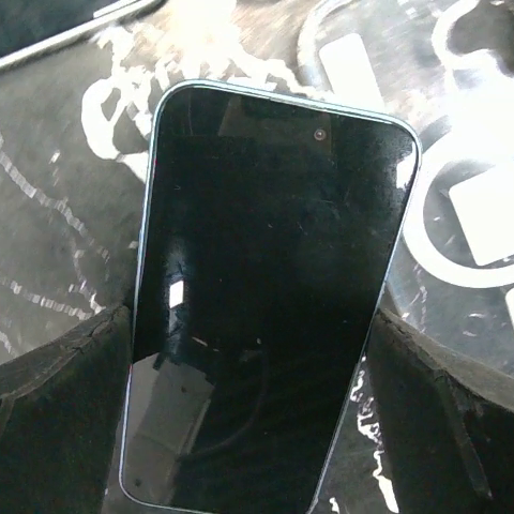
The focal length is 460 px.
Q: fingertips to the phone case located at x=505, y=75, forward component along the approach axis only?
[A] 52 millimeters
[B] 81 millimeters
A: A
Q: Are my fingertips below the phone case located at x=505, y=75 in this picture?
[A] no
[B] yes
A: B
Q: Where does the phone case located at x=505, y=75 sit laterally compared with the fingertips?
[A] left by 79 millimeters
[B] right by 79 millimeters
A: B
